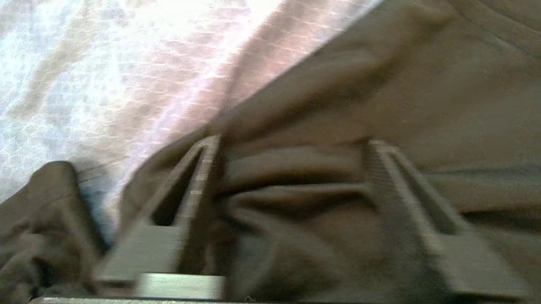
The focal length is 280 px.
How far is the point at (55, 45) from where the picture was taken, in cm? 18.9 cm.
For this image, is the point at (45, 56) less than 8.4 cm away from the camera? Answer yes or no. No.
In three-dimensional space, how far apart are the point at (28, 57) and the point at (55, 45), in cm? 2.3 cm.
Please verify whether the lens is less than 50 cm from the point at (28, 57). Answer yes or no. Yes.
